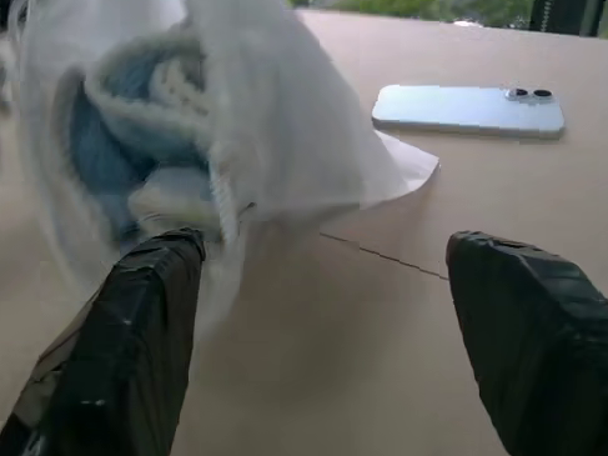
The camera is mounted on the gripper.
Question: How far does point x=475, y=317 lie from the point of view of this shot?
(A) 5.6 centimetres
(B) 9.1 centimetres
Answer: (B) 9.1 centimetres

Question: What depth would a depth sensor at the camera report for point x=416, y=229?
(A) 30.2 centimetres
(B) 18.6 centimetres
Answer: (A) 30.2 centimetres

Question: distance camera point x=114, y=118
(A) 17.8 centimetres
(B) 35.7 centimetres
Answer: (A) 17.8 centimetres

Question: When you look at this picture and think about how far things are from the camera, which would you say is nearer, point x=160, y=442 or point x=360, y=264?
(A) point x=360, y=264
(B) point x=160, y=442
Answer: (B) point x=160, y=442

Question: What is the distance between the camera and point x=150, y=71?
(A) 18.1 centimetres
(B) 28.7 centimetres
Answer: (A) 18.1 centimetres

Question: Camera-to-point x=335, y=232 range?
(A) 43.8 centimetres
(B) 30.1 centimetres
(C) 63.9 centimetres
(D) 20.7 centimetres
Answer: (B) 30.1 centimetres

